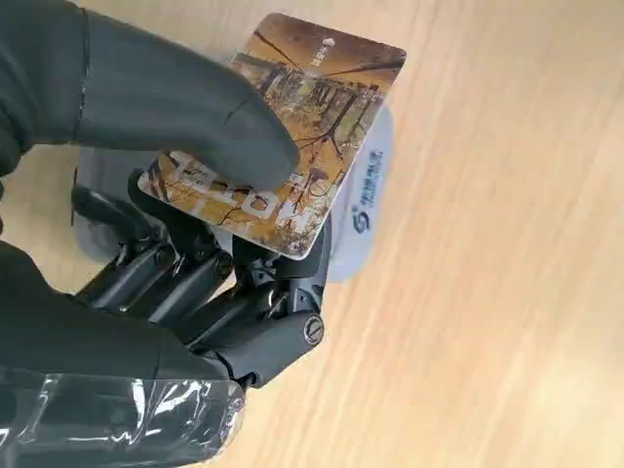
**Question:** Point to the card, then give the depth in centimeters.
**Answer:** x=320, y=119, 14.4 centimetres

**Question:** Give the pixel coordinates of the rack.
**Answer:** Rack not visible

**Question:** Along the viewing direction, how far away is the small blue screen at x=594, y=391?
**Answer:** No small blue screen visible

